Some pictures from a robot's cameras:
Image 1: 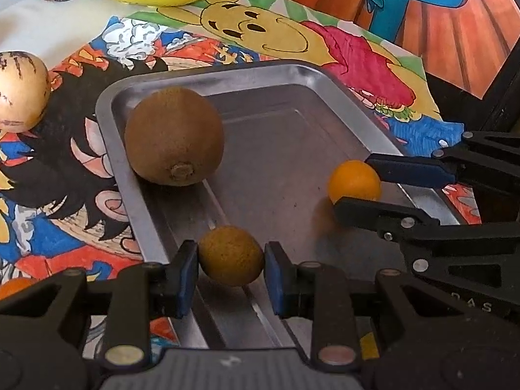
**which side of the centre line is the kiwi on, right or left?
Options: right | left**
left

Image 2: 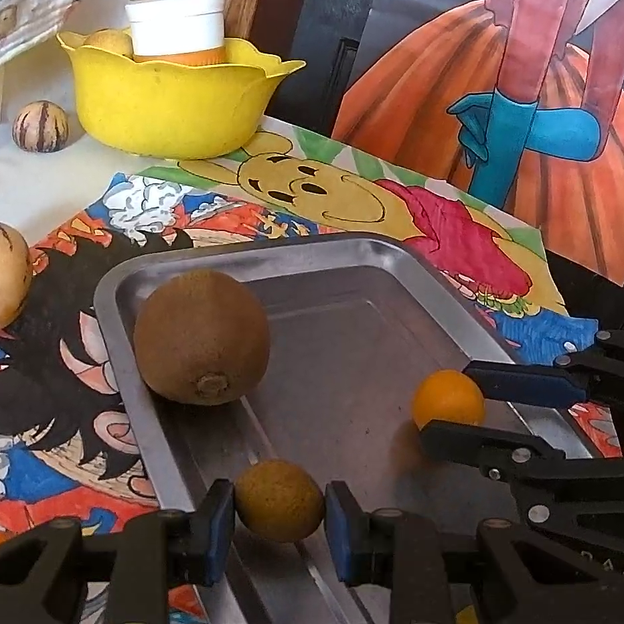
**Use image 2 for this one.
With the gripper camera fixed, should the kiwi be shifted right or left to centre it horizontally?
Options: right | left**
right

